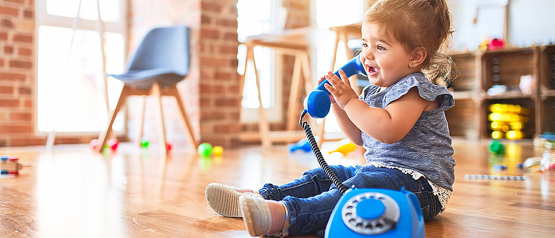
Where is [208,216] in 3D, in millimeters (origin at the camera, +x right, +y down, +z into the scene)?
(-146, 205, 1069)

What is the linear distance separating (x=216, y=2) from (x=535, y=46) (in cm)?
261

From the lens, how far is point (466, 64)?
15.5 ft

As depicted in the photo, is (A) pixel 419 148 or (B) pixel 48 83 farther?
(B) pixel 48 83

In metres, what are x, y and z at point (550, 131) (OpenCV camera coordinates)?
(2.23, 0.10, 4.15)

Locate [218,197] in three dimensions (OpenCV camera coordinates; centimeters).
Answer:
(-12, 16, 106)

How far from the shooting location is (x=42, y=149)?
9.68 ft

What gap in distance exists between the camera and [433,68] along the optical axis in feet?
3.51

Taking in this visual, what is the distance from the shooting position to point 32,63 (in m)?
3.24

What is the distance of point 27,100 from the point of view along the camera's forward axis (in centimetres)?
321

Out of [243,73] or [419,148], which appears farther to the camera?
[243,73]

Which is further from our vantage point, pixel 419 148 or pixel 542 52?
pixel 542 52

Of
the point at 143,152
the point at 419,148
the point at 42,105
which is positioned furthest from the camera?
the point at 42,105

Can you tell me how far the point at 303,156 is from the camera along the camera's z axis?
2602 mm

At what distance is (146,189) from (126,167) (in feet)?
2.14

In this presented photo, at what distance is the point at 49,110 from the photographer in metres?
3.38

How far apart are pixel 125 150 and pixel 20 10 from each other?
113cm

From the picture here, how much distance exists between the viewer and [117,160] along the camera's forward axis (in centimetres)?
233

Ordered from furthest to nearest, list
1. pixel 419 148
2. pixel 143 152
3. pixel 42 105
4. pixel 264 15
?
1. pixel 264 15
2. pixel 42 105
3. pixel 143 152
4. pixel 419 148

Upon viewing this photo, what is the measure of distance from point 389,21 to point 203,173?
1079 mm

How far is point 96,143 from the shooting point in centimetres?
301

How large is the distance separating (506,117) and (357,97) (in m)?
3.83

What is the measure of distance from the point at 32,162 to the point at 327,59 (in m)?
2.84
